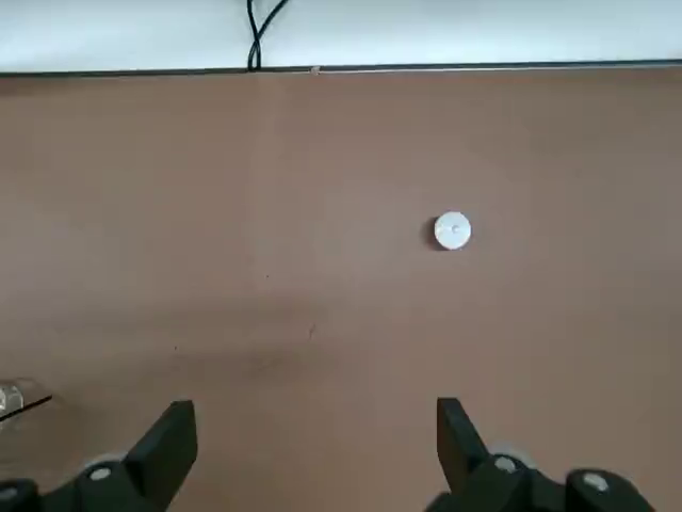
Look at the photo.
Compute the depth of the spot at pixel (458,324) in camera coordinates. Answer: It's about 0.608 metres away.
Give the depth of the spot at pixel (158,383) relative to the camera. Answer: That's 0.592 metres.
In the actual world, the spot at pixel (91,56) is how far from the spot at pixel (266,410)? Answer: Roughly 0.584 metres in a straight line.
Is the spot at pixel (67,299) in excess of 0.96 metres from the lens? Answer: No
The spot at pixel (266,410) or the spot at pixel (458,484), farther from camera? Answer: The spot at pixel (266,410) is the more distant one.
